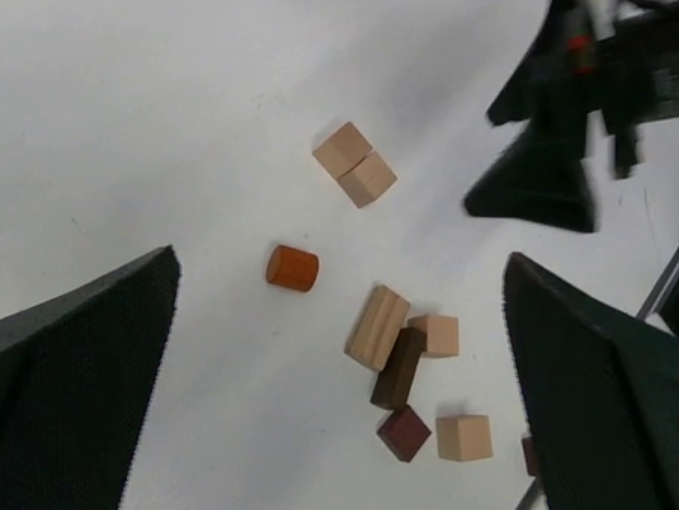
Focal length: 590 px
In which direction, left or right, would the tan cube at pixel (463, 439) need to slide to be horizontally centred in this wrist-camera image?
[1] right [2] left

2

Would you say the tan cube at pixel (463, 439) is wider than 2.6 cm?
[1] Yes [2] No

1

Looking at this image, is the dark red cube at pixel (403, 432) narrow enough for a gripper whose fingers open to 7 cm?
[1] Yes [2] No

1

